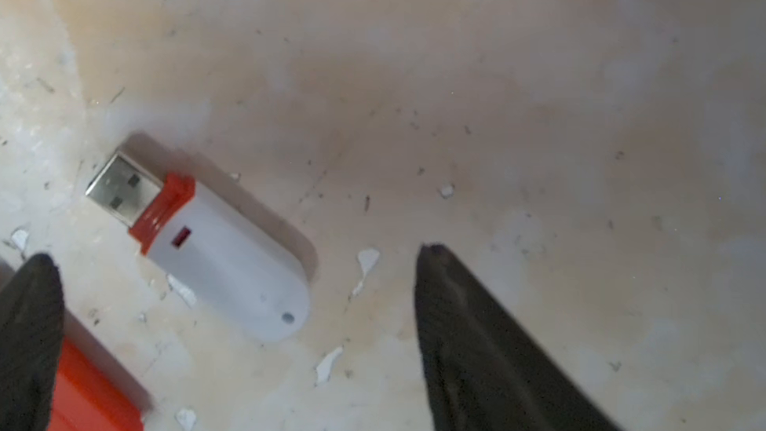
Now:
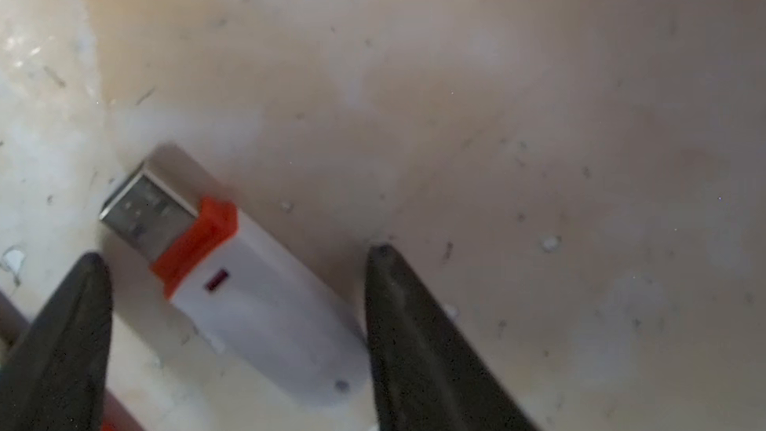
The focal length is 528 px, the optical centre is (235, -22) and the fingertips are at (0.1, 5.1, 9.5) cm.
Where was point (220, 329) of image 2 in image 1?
[189, 281]
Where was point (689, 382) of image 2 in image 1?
[574, 299]
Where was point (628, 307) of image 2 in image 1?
[516, 239]
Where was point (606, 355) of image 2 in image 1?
[505, 281]
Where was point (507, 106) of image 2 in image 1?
[399, 82]
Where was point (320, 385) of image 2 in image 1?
[272, 320]
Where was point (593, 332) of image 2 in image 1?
[492, 262]
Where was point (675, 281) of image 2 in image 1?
[550, 214]
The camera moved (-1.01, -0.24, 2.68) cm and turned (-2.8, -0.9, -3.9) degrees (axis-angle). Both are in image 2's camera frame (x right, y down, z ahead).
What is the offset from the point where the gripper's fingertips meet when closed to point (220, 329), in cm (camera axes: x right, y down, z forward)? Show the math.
In image 1: (189, 281)
Lens distortion: small
With the camera's turn undone = (189, 281) rotated by (2.8, 0.9, 3.9) degrees = (179, 244)
Disparity in y = 244 − 329 = -85 px
Pixels from centre = 244 − (-22) = 266 px
Depth = (focal length × move down − pixels from centre × move ahead) ÷ disparity = (528 × (-0.24) − 266 × 2.68) ÷ (-85) = (-126.72 − 712.88) ÷ (-85) = -839.6 ÷ (-85) = 9.9 cm
Right of the camera ≈ -0.3 cm
Down from the camera ≈ 6.1 cm
Offset = (right, down, depth) − fingertips = (-0.3, 6.1, 9.9) − (0.1, 5.1, 9.5) = (-0.4, 1.0, 0.4) cm
Between the fingers? maybe
